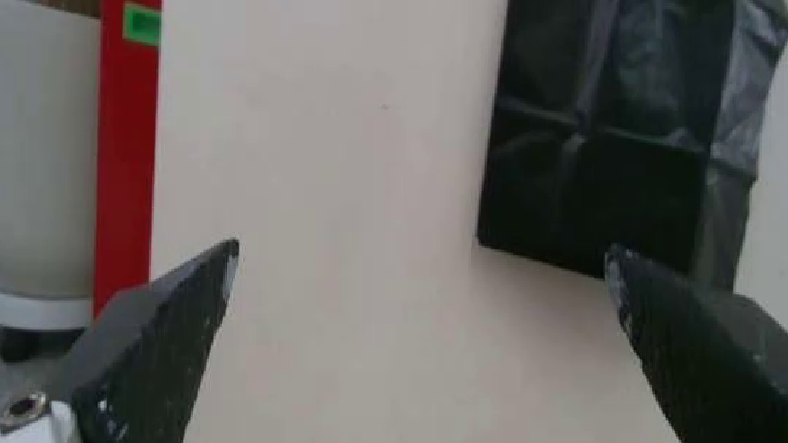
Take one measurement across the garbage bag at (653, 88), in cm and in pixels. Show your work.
Actual span: about 27.4 cm
Opposite edges: (499, 67), (763, 104)
Span in pixels = sqrt((763 - 499)^2 + (104 - 67)^2) = 267 px
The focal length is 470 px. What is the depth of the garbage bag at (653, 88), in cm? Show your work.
Depth = focal length * actual span / span in pixels = 470 * 27.4 / 267 = 48.2 cm
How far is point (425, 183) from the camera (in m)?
0.575
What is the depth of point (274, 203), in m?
0.594
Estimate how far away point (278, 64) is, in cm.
56.1
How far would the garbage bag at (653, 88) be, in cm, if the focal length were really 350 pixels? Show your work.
Depth = focal length * actual span / span in pixels = 350 * 27.4 / 267 = 35.9 cm
